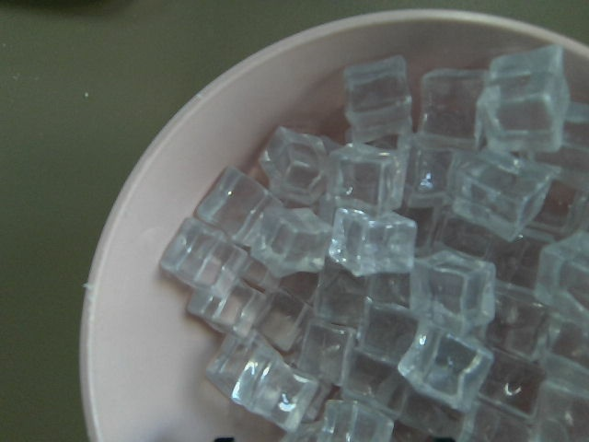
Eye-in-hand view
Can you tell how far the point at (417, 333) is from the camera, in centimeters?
16

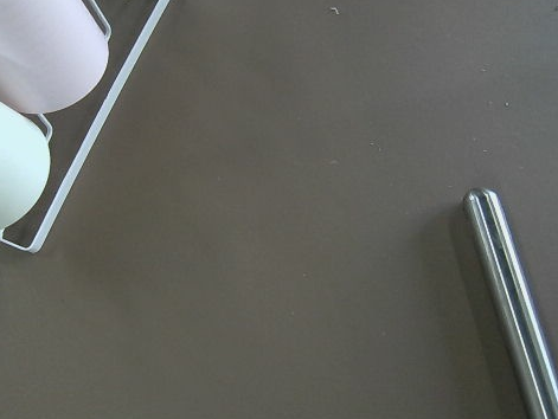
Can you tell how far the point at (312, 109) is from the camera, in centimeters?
41

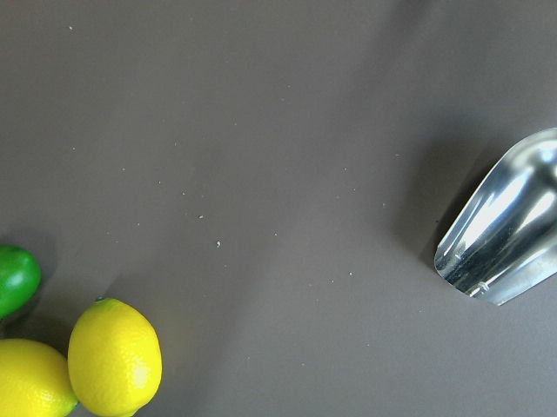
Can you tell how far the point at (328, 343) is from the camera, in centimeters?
34

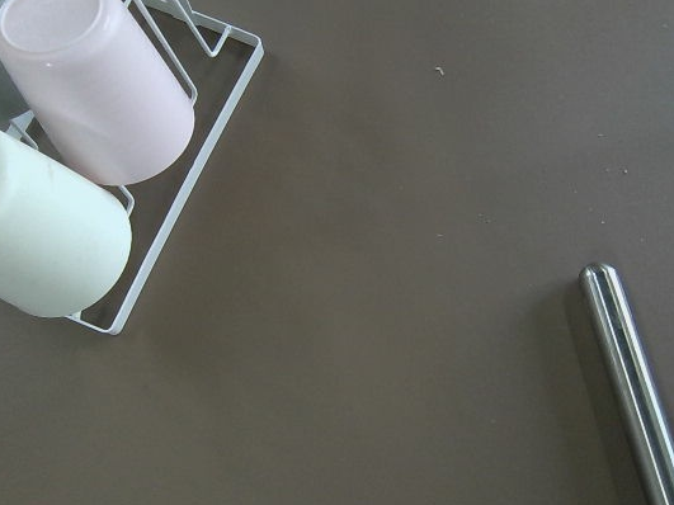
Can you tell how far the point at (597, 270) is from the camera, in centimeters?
37

